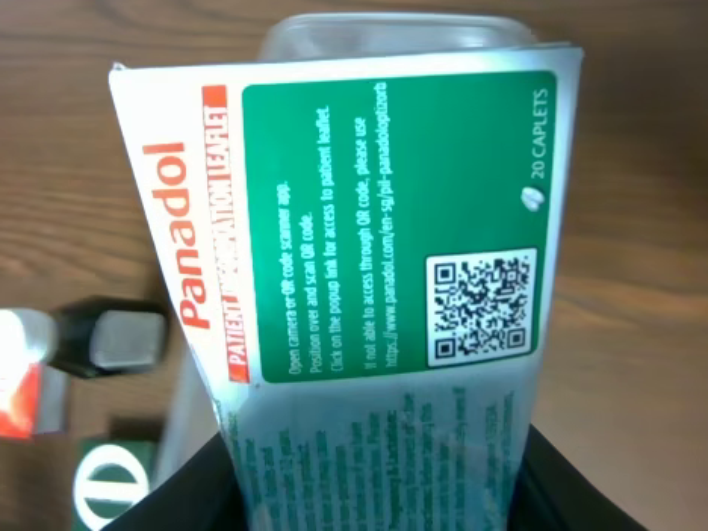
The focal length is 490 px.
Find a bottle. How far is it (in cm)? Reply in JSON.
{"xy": [99, 336], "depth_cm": 29.5}
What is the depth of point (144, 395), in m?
0.35
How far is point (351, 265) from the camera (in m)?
0.06
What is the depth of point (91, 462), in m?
0.33
